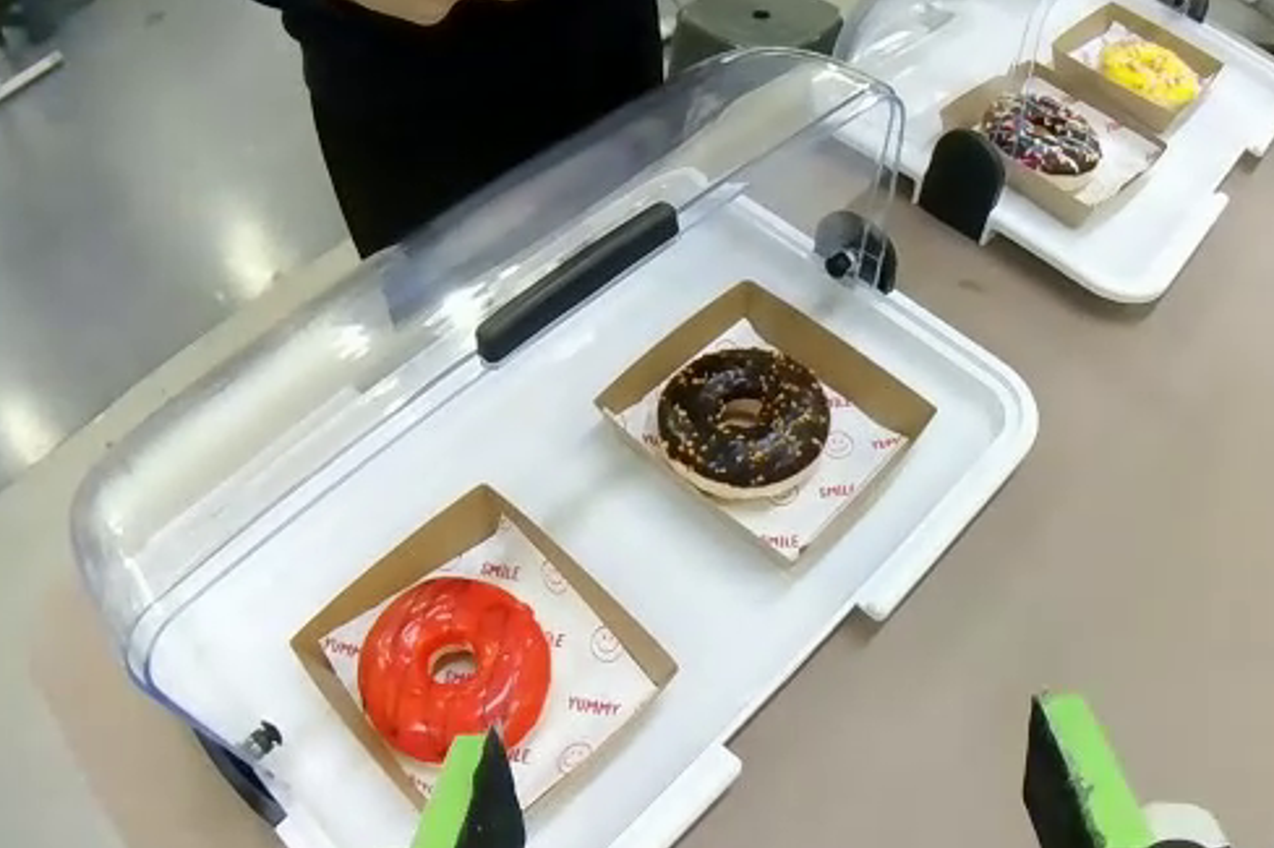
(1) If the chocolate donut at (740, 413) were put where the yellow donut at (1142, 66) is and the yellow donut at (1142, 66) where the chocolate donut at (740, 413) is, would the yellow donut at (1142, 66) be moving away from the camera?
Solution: No.
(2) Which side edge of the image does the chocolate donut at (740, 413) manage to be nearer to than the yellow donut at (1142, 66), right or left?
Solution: Left.
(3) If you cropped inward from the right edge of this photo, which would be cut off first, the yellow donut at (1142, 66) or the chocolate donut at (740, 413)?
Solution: The yellow donut.
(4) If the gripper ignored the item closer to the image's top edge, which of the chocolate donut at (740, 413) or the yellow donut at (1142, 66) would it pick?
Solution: The chocolate donut.
